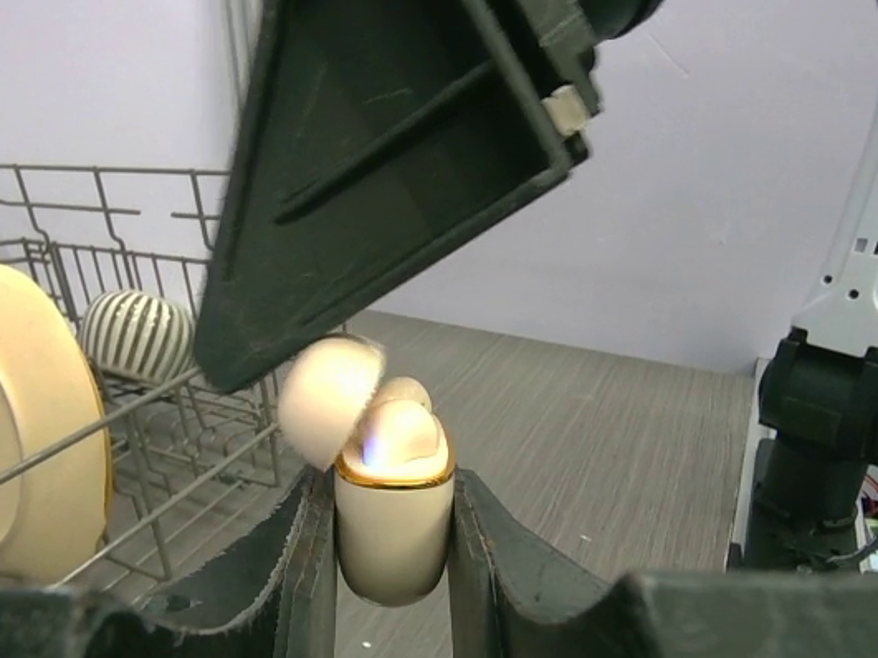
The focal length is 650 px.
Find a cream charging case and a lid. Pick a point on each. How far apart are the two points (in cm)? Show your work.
Cream charging case: pixel (394, 538), depth ≈ 11.6 cm
Lid: pixel (329, 397), depth ≈ 11.6 cm
Gap across the image ≈ 2.8 cm
Depth gap = 11.6 − 11.6 = 0.0 cm
Straight-line distance = √(gap across the image² + depth gap²) = √(2.8² + 0.0²) = 2.8 cm
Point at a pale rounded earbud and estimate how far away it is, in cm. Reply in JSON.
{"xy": [405, 430], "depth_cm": 11.8}
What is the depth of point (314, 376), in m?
0.117
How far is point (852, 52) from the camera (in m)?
0.602
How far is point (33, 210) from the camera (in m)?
0.714
